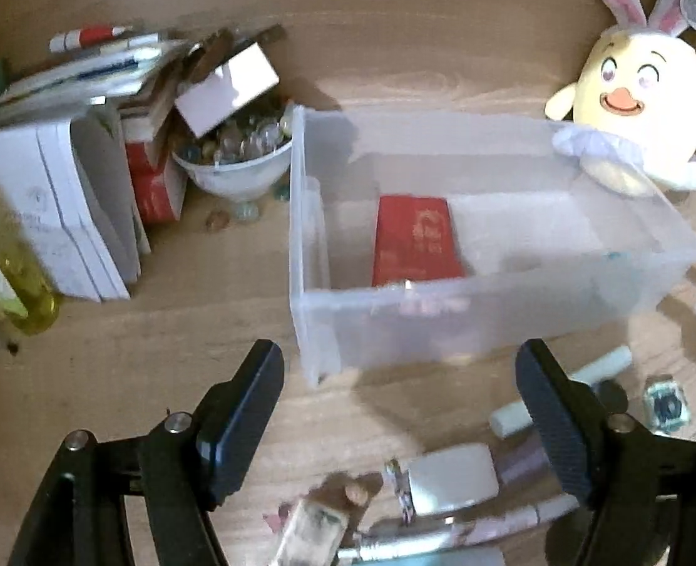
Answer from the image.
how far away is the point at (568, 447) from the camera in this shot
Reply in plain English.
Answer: 68 mm.
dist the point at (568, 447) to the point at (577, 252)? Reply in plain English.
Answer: Straight line: 250 mm.
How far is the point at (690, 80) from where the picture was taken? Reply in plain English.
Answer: The depth is 205 mm.
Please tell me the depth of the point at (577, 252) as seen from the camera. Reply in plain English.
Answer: About 269 mm.
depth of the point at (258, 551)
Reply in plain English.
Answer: 147 mm.
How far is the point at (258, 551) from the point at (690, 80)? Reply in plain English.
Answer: That's roughly 469 mm.
